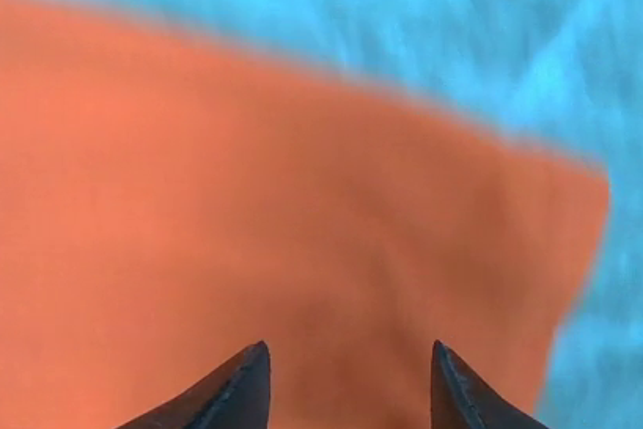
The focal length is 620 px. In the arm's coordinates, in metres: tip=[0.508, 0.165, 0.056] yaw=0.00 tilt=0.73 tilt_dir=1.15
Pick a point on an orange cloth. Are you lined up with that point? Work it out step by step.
Orange cloth: at (102, 201)
Spot straight below the gripper: (311, 322)
Offset right in the image ~ -0.053 m
Offset up in the image ~ 0.037 m
Image right, in the arm's axes = (cos(yaw), sin(yaw)) = (cos(0.00), sin(0.00)) = (1.000, 0.000)
Image up, in the arm's axes = (-sin(yaw), cos(yaw)) = (0.000, 1.000)
Move = offset right * image right + offset up * image up = -0.053 * (1.000, 0.000) + 0.037 * (0.000, 1.000) = (-0.053, 0.037) m
Goal = tip + move = (0.508, 0.165) + (-0.053, 0.037) = (0.455, 0.202) m
Distance to move = sqrt((-0.053)**2 + 0.037**2) = 0.065 m
Lined up (within 0.02 m)? 0.065 >= 0.02, so no
